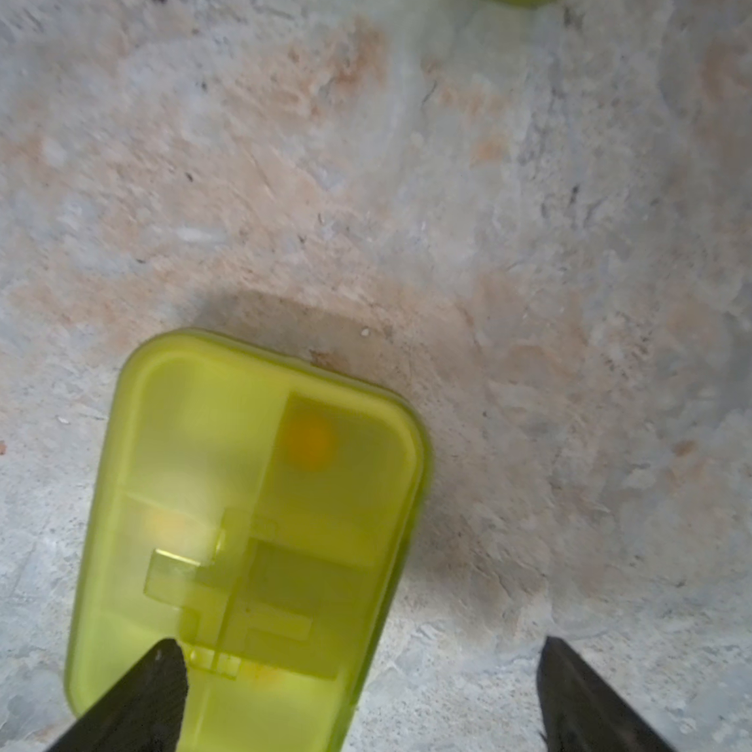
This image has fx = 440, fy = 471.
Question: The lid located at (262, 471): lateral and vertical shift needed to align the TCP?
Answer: Shift 21 mm left and 32 mm up.

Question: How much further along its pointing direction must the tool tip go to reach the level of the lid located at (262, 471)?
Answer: I'd say 18 mm.

